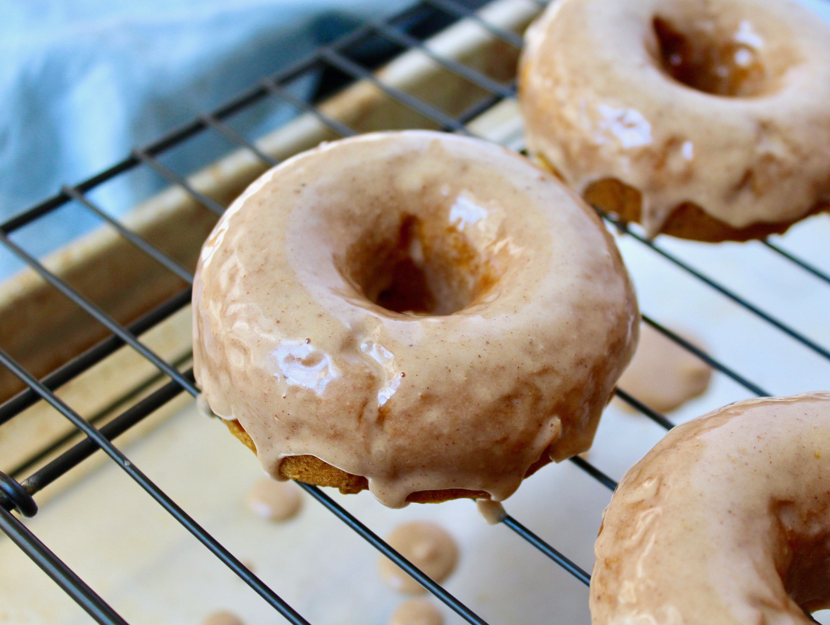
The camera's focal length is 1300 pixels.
Checking: how far is the glazed donut at 412,317 from my camera right now in centimeters? Format: JSON
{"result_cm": 23.6}

Measure the glazed donut at 412,317 to the spot at pixel 89,268, straight line. Answer in centimeters. Format: JSON
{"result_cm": 10.4}

How much is the distance from the spot at pixel 258,235 to the spot at pixel 652,156 in centimeters? Format: JSON
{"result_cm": 8.9}

I need to know if the spot at pixel 258,235 is closer than 19 centimetres to the camera. Format: JSON
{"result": false}

Estimate the distance from the camera to the spot at pixel 652,156. Answer in centimeters. Format: JSON
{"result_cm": 27.6}

What's the depth of the spot at pixel 89,268 in this frame in centimeters? Format: JSON
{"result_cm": 30.6}

From where this photo was taken, how far away is the spot at pixel 719,444 in centimeters? Format: JSON
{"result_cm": 21.9}

